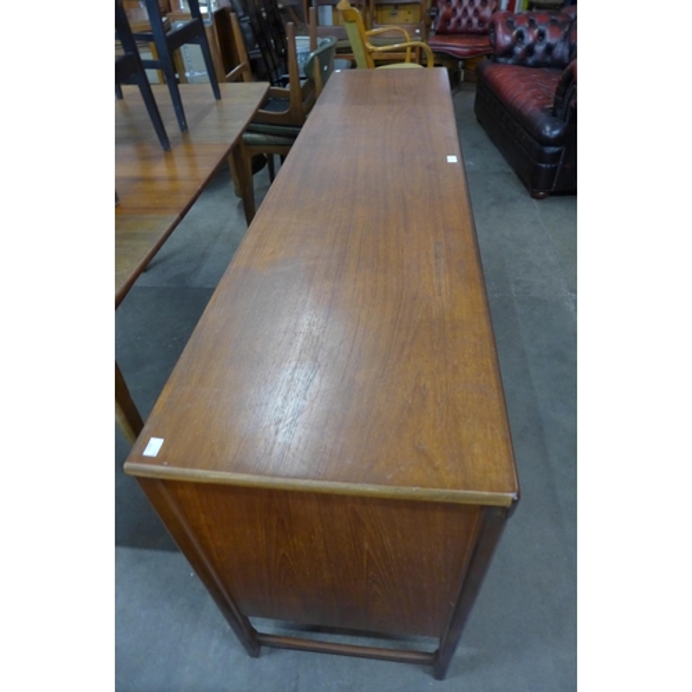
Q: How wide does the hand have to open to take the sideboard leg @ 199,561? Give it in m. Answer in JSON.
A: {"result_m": 0.04}
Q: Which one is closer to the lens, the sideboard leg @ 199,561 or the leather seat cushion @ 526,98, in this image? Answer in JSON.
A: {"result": "sideboard leg"}
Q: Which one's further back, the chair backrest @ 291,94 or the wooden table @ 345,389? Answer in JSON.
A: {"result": "chair backrest"}
